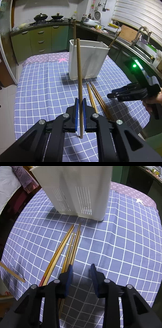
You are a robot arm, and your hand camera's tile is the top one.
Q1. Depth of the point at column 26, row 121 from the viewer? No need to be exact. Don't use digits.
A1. eighteen centimetres

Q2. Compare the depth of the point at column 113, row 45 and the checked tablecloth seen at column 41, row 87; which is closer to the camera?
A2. the checked tablecloth seen at column 41, row 87

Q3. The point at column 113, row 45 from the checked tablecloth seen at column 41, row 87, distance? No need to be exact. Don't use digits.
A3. eighty-nine centimetres

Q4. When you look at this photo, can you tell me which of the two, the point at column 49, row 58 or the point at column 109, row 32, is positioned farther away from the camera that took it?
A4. the point at column 109, row 32

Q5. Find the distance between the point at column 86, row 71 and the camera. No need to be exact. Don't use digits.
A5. thirty-one centimetres

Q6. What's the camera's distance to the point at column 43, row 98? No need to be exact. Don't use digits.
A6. twenty-five centimetres

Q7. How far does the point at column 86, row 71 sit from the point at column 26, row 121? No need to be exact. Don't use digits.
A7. thirty centimetres

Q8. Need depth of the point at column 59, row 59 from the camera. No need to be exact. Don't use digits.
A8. forty-two centimetres

